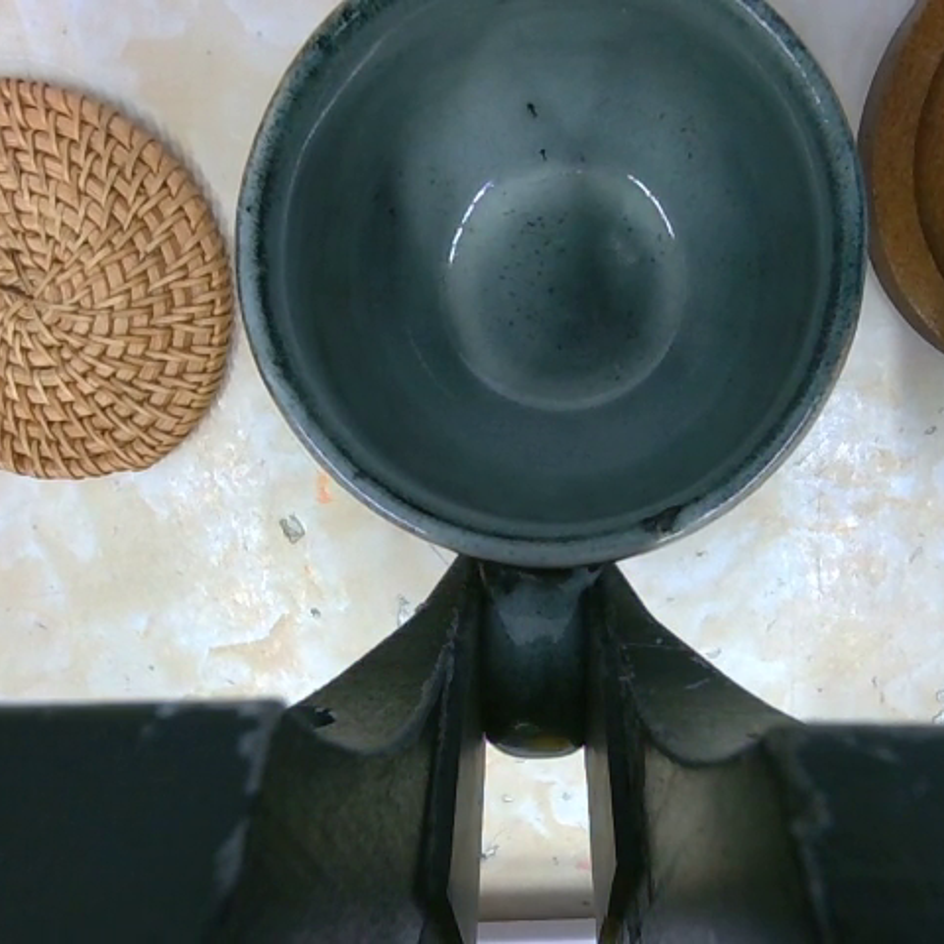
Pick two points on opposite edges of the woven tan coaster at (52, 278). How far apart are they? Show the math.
True size: about 9.6 cm
Edges: (64, 87), (64, 478)
Apparent size = 478 - 87 = 391 px
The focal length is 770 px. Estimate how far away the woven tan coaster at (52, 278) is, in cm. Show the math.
Depth = focal length * true size / apparent size = 770 * 9.6 / 391 = 18.9 cm
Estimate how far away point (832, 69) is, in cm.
17.4
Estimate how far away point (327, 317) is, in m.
0.105
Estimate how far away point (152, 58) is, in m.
0.180
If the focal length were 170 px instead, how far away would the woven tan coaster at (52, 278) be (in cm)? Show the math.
Depth = focal length * true size / apparent size = 170 * 9.6 / 391 = 4.2 cm
